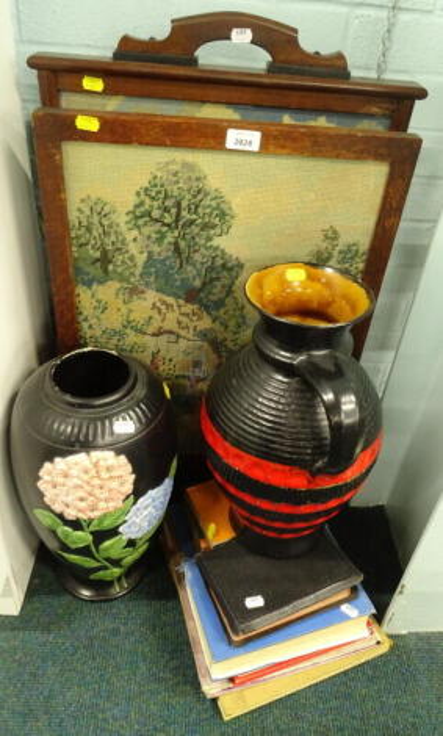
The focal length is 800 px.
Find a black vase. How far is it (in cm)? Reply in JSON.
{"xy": [293, 411], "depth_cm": 99.8}
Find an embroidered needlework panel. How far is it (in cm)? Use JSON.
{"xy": [219, 111], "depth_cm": 104.1}
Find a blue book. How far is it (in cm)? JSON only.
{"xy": [276, 639], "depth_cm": 111.9}
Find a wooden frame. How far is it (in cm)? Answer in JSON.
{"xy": [226, 85], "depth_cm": 101.9}
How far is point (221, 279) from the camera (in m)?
1.157
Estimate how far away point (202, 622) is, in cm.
113.3
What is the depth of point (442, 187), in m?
1.173
